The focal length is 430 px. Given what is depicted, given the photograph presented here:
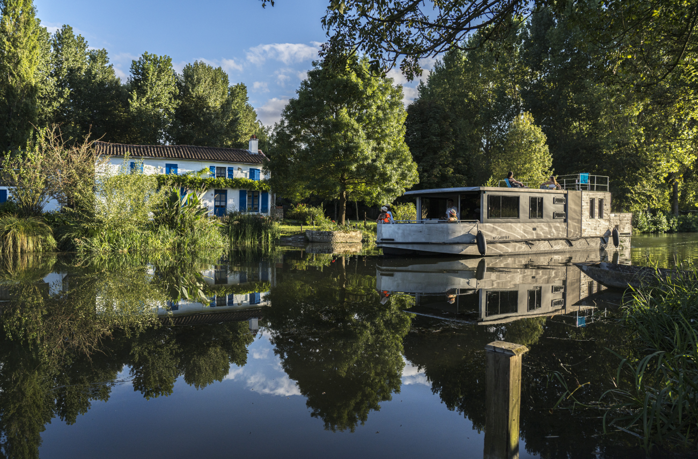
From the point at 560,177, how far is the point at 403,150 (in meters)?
17.3

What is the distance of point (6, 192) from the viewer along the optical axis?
94.8 ft

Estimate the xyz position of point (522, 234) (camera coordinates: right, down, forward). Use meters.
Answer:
(6.68, 0.21, 16.75)

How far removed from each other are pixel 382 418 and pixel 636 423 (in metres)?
2.02

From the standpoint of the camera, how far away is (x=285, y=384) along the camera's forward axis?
4402 mm

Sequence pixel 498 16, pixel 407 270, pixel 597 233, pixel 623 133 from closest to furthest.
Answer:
1. pixel 498 16
2. pixel 407 270
3. pixel 597 233
4. pixel 623 133

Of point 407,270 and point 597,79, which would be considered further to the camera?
point 407,270

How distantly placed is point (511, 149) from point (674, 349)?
3039 cm

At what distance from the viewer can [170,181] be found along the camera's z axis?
18.2 m

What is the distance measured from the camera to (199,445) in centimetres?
325

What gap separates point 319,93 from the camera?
75.0 ft

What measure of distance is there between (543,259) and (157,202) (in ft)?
47.6

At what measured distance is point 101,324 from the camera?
248 inches

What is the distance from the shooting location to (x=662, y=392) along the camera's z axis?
3158mm

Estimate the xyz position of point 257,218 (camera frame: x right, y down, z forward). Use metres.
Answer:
(-4.49, -0.53, 21.28)

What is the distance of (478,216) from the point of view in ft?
53.5

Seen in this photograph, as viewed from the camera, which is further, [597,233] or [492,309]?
[597,233]

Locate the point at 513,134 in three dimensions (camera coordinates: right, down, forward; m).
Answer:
(12.01, -6.99, 31.78)

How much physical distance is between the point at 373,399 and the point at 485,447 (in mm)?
1404

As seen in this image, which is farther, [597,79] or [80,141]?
[80,141]

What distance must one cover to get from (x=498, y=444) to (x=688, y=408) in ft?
5.29

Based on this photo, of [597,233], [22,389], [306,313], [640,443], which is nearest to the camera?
[640,443]

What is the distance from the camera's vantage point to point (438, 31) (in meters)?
6.14
